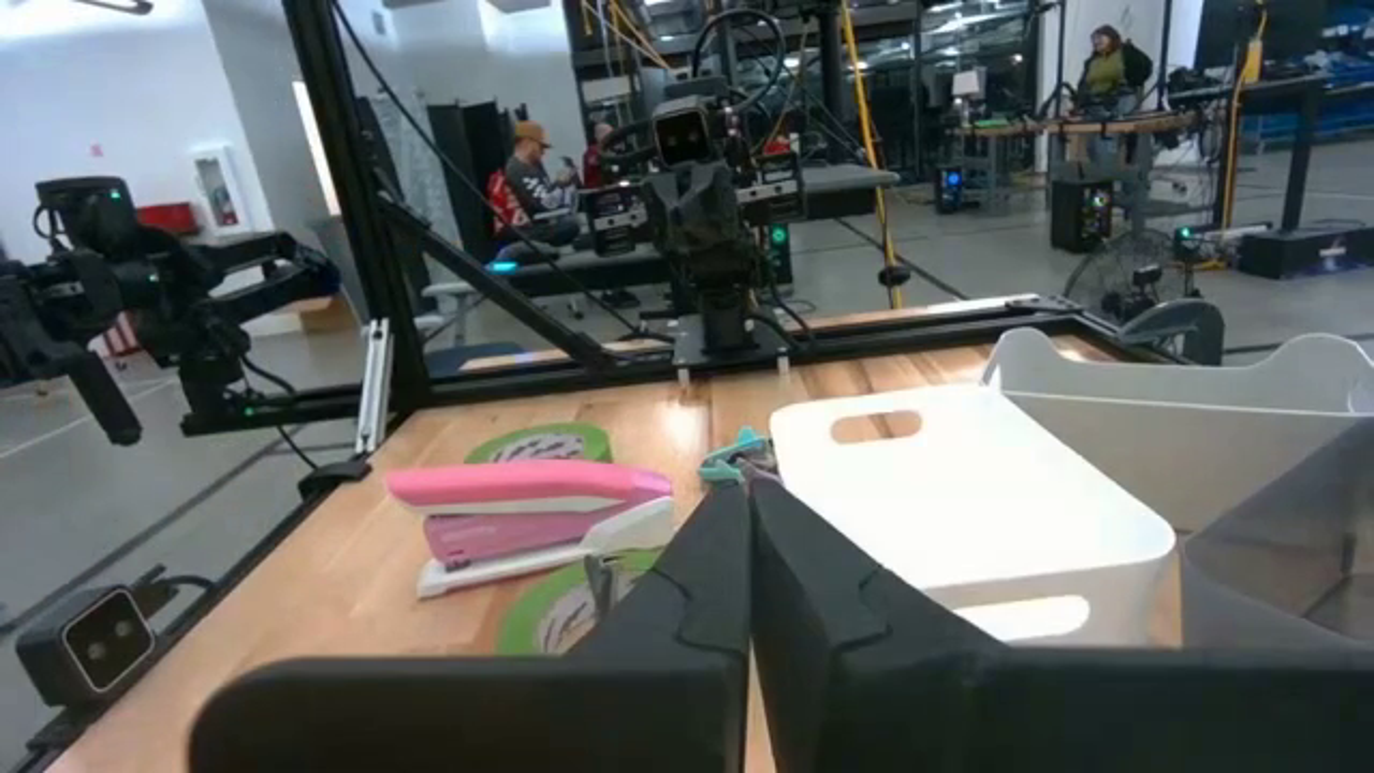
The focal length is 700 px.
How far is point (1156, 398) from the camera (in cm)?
48.8
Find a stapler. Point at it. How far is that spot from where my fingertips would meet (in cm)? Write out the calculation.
Where the fingertips would meet: at (749, 509), depth ~ 10.9 cm
Stapler: at (522, 516), depth ~ 42.7 cm
Forward = object depth - fingertip depth = 42.7 - 10.9 = 31.8 cm
Right of the fingertips ~ -10.8 cm
Down from the fingertips ~ 5.8 cm
Straight-line distance = sqrt(forward**2 + right**2 + down**2) = sqrt(31.8**2 + (-10.8)**2 + 5.8**2) = 34.1 cm
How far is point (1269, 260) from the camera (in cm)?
364.5
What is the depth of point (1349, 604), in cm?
31.9
